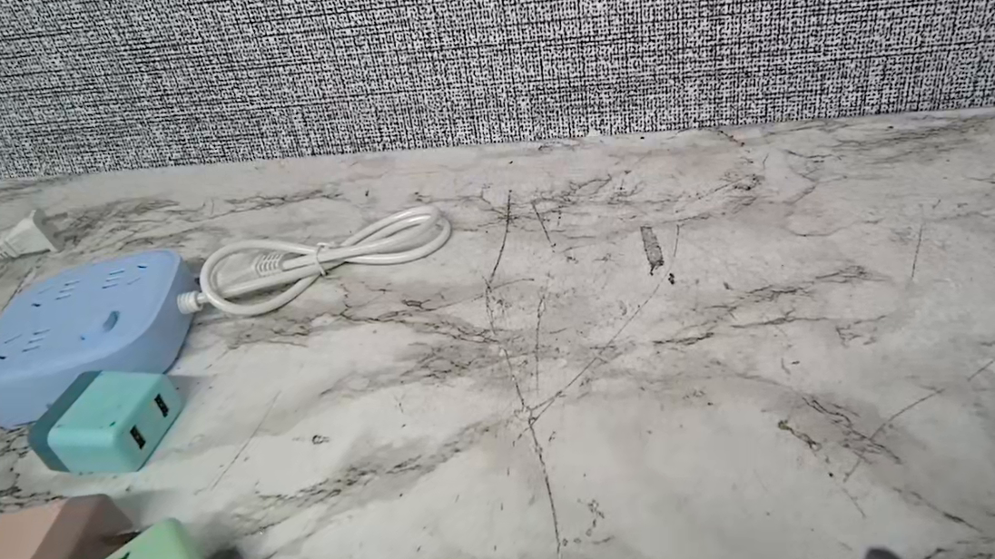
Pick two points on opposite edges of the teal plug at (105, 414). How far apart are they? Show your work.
Actual size ≈ 4.5 cm
Edges: (105, 371), (105, 472)
Apparent size = 472 − 371 = 101 px
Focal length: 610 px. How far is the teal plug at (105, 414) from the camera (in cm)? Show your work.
Distance = focal length × actual size / apparent size = 610 × 4.5 / 101 = 27.2 cm
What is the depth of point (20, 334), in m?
0.33
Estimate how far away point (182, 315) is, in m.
0.35
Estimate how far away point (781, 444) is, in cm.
25.4
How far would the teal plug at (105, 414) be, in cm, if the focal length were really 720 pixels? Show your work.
Distance = focal length × actual size / apparent size = 720 × 4.5 / 101 = 32.1 cm
